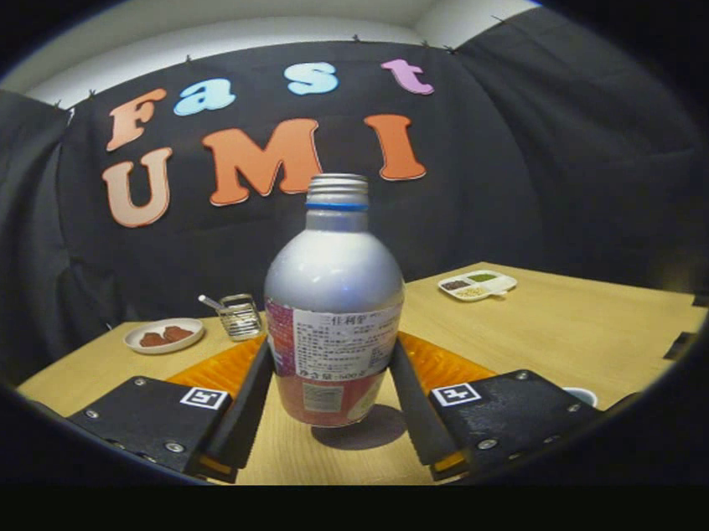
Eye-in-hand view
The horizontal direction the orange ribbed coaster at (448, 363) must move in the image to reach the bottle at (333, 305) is left.
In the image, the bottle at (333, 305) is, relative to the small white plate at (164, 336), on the right.
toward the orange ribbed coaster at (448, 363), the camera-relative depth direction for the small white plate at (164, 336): closer
